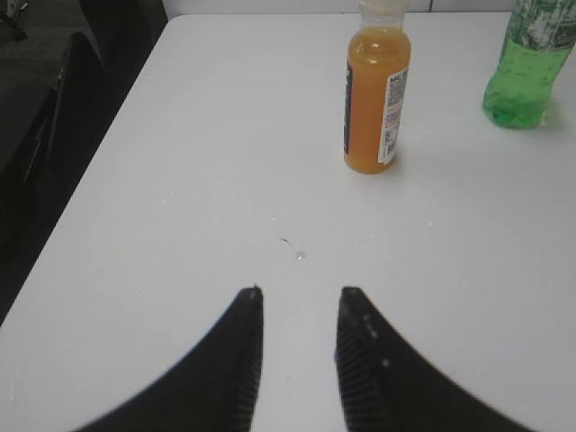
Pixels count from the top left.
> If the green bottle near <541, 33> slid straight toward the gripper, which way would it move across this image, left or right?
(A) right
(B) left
B
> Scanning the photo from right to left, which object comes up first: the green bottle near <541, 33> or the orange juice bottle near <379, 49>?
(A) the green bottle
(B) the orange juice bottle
A
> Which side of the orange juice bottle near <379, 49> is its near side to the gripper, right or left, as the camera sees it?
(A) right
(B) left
B
